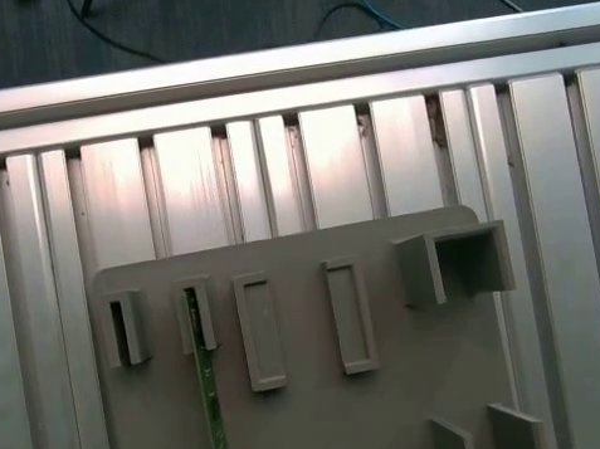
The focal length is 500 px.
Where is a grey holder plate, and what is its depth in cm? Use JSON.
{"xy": [354, 333], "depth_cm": 25.2}
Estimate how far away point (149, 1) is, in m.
1.12
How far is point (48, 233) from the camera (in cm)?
26.9
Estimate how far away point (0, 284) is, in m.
0.27
